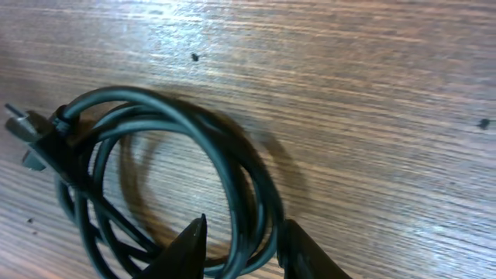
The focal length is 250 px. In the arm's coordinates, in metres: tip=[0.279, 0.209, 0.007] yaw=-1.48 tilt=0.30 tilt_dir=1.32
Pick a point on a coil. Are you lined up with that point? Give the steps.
Coil: at (156, 156)
Where the gripper would land: (249, 222)
Offset right in the picture ≈ -0.051 m
Offset up in the picture ≈ 0.017 m
Picture right, in the arm's axes = (cos(yaw), sin(yaw)) = (cos(-1.48), sin(-1.48)) = (0.091, -0.996)
Picture up, in the arm's axes = (-sin(yaw), cos(yaw)) = (0.996, 0.091)
Move = offset right × picture right + offset up × picture up = -0.051 × (0.091, -0.996) + 0.017 × (0.996, 0.091) = (0.012, 0.052) m
New position = tip + move = (0.279, 0.209) + (0.012, 0.052) = (0.291, 0.261) m
Distance to move = √(0.012² + 0.052²) = 0.053 m
Lined up (within 0.02 m)? 0.053 ≥ 0.02, so no
